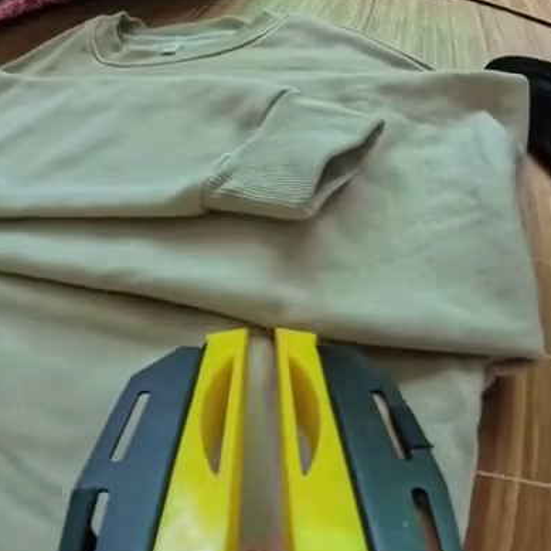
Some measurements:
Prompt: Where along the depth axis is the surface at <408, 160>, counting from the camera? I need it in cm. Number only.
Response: 21.2

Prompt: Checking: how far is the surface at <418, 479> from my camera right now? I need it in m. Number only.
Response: 0.068

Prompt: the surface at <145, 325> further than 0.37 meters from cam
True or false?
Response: False

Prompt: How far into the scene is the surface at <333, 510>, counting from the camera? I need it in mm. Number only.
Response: 63

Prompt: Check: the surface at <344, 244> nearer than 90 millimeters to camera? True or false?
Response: False

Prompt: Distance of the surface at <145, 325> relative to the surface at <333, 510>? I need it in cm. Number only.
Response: 12.7

